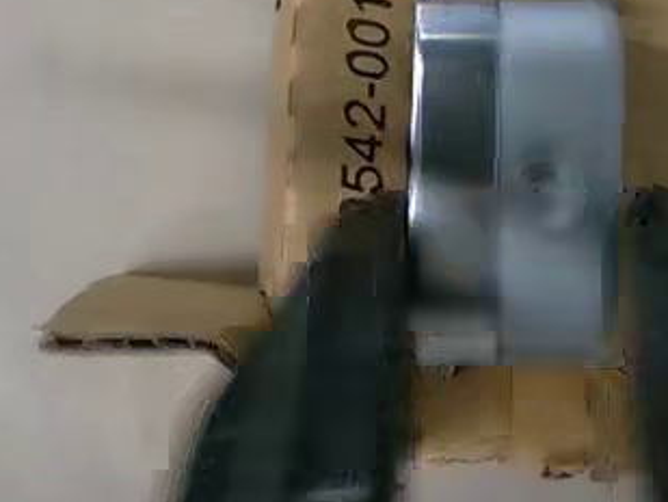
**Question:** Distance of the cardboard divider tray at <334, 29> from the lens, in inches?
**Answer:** Around 4.3 inches.

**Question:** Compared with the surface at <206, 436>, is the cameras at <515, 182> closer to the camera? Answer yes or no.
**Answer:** No.

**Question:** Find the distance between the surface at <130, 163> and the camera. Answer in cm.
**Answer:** Around 12.8 centimetres.

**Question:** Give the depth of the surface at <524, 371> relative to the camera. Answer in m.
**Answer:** Around 0.111 metres.

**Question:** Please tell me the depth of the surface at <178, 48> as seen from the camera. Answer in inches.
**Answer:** Around 5.1 inches.

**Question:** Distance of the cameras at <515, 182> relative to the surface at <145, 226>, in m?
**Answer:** Around 0.060 metres.

